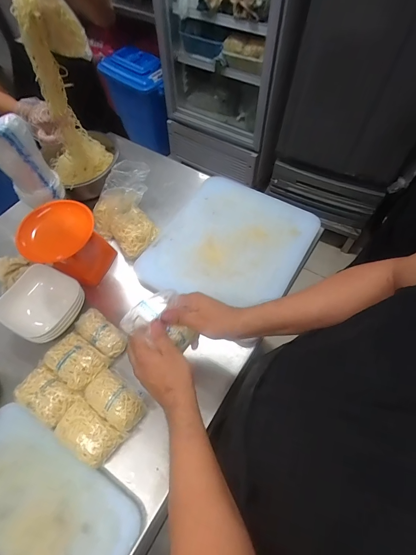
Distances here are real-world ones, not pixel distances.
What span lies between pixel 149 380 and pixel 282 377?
0.199 meters

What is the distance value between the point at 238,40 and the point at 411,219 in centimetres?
102.4

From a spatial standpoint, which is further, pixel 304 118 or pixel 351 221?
pixel 351 221

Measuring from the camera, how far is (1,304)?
636 millimetres

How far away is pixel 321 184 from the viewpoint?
4.882 feet

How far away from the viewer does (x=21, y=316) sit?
25.22 inches

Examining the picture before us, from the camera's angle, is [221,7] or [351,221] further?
[351,221]

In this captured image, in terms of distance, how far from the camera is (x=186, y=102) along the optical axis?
171.3 centimetres

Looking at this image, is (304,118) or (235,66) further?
(235,66)

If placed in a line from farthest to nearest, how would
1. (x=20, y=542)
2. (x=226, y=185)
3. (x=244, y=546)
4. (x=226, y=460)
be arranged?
(x=226, y=185), (x=20, y=542), (x=226, y=460), (x=244, y=546)

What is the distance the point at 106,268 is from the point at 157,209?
0.240m

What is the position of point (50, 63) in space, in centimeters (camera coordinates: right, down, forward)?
(-32.4, -44.2, 61.1)

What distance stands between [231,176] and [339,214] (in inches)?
25.32

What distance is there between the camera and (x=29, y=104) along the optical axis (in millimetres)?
749

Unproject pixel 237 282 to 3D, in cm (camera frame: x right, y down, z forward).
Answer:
(6.8, 1.0, 72.1)

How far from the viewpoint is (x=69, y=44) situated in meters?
0.580

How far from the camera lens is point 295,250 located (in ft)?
2.465

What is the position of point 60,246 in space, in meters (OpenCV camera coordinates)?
(-0.305, -0.064, 0.630)

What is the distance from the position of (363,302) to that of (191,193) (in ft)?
1.919

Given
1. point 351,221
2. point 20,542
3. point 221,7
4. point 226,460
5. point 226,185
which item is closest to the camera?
point 226,460

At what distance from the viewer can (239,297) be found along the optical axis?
2.375 ft

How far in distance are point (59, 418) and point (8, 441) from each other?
89 mm

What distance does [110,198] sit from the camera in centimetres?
75.5
